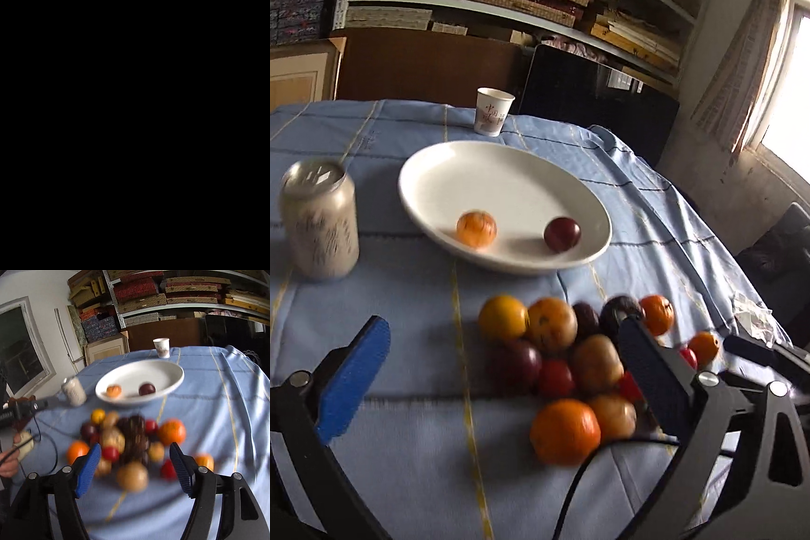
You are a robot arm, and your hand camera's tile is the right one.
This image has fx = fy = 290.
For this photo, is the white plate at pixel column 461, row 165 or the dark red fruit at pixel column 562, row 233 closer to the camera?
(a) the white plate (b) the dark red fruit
b
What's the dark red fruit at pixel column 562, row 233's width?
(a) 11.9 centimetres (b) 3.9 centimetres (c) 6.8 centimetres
b
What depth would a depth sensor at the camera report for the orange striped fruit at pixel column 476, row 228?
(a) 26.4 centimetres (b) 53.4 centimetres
a
